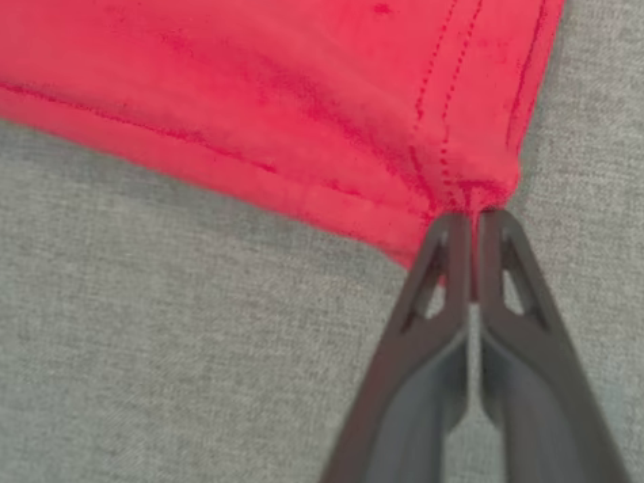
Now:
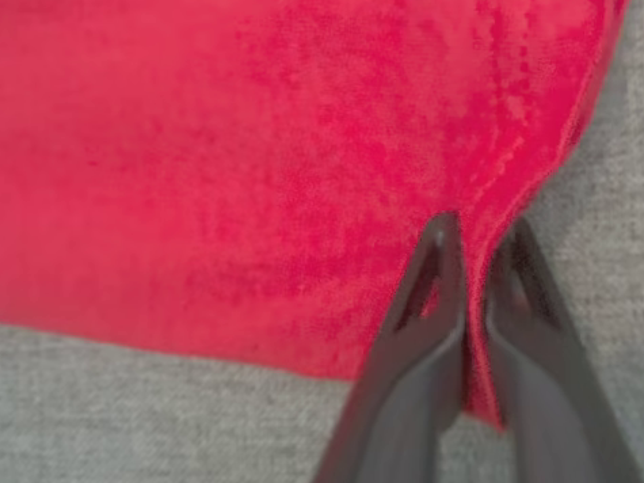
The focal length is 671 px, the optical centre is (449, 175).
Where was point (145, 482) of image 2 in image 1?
[154, 307]
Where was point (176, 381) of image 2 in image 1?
[190, 248]
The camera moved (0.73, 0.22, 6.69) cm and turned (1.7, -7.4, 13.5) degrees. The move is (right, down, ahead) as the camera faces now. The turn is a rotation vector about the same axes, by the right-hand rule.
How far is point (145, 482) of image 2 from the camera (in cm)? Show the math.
Match in image 1: (154, 307)
Lens distortion: small
Without the rotation = (154, 307) rotated by (-1.7, 7.4, -13.5) degrees = (289, 375)
Disparity in x = 289 - 145 = 144 px
Pixels from centre = 289 - 449 = -160 px
Depth = (focal length * move right - pixels from centre * move ahead) / disparity = (671 * 0.73 - (-160) * 6.69) / 144 = (489.83 - (-1070.4)) / 144 = 1560.23 / 144 = 10.8 cm
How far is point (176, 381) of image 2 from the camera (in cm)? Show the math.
Match in image 1: (190, 248)
Lens distortion: small
Without the rotation = (190, 248) rotated by (-1.7, 7.4, -13.5) degrees = (309, 312)
Disparity in x = 309 - 176 = 133 px
Pixels from centre = 309 - 449 = -140 px
Depth = (focal length * move right - pixels from centre * move ahead) / disparity = (671 * 0.73 - (-140) * 6.69) / 133 = (489.83 - (-936.6)) / 133 = 1426.43 / 133 = 10.7 cm
